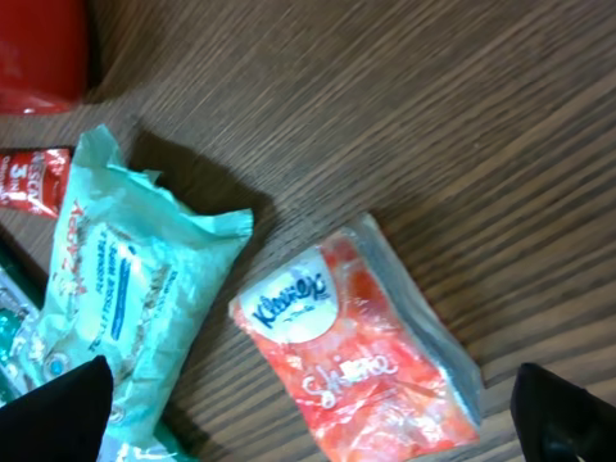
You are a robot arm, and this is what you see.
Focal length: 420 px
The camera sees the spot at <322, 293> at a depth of 122 millimeters.
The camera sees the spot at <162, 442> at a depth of 192 millimeters.
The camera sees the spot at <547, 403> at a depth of 81 millimeters.
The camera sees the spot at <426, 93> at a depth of 124 millimeters.
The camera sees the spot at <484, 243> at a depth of 126 millimeters.
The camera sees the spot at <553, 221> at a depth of 117 millimeters.
